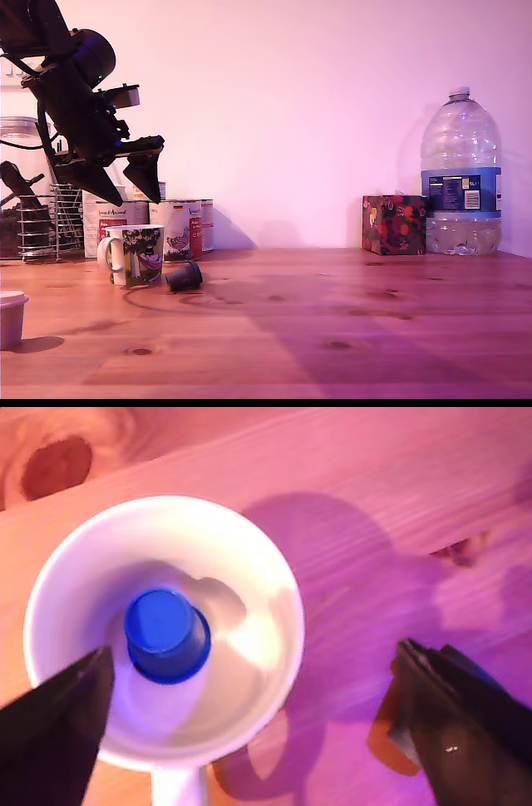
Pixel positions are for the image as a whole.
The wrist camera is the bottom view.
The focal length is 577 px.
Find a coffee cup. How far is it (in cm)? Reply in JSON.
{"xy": [257, 566], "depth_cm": 18.5}
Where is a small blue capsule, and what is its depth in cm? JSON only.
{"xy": [164, 635], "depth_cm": 20.0}
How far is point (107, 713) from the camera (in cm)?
12.2
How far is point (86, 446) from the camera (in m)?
0.281
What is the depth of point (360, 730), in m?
0.235
